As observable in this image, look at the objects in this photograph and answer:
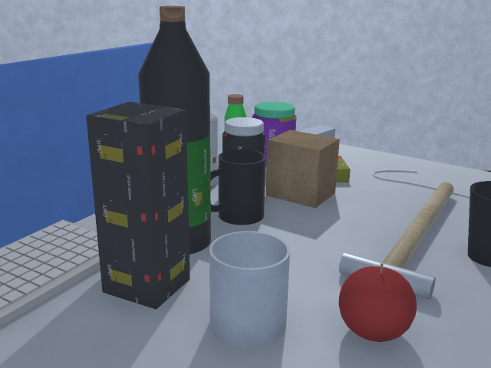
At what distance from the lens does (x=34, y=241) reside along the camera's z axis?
0.716 meters

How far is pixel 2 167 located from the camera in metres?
1.056

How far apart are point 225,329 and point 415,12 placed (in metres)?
3.296

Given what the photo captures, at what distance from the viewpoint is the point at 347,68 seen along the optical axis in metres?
3.512

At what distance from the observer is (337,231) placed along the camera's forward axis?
0.799 meters

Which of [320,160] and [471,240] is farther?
[320,160]

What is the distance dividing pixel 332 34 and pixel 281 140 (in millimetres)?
2730

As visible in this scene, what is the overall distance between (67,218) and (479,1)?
312.8 cm

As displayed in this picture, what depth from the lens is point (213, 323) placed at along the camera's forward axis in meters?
0.563

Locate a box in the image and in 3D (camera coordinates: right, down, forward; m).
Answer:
(301,167), at (0.089, -0.026, 0.864)

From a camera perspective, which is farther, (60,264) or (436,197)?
(436,197)

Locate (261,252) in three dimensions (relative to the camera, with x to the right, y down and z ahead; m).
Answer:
(0.018, 0.075, 0.595)

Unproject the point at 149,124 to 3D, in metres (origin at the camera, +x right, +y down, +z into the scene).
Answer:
(-0.093, -0.058, 0.534)

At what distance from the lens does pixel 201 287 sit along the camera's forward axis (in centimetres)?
65.3

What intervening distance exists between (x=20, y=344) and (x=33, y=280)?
0.318 ft

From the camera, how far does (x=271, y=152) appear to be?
2.908ft

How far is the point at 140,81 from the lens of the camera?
0.660 metres

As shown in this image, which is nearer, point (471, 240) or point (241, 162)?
point (471, 240)
